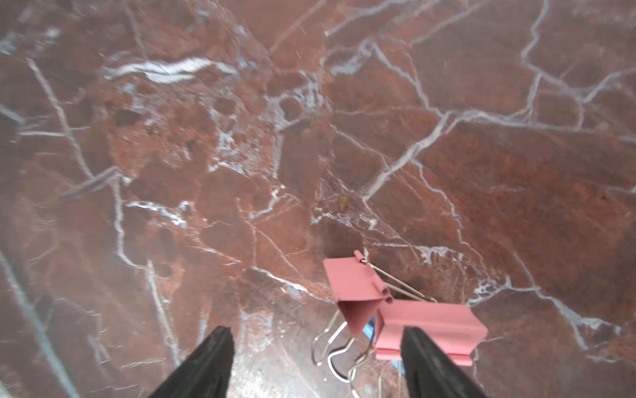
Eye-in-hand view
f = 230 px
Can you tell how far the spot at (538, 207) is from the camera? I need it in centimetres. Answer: Roughly 15.0 centimetres
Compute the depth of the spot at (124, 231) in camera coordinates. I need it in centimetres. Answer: Roughly 18.7 centimetres
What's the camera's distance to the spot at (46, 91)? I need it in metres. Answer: Roughly 0.215 metres
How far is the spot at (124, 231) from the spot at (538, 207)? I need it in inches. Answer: Roughly 11.7 inches
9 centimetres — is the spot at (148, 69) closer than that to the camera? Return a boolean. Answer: False
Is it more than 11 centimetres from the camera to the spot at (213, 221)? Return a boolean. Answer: True
